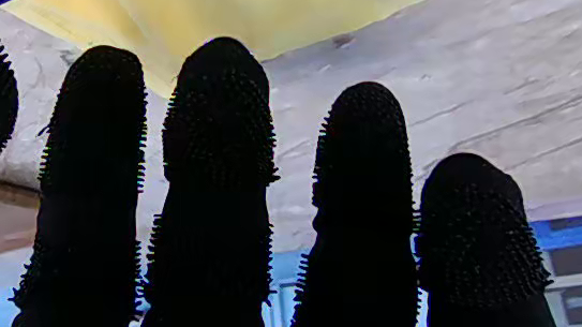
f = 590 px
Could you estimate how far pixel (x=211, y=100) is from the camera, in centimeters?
Around 10.5 centimeters.

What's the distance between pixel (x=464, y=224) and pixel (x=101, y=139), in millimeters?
Close to 73 millimeters.

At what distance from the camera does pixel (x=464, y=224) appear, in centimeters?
Pixel (x=464, y=224) sits about 12.3 centimeters away.

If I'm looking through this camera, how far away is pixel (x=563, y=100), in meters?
Depth: 0.265 meters.

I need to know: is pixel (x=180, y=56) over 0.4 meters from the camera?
no

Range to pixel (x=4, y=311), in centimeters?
I'd say 80.0 centimeters.

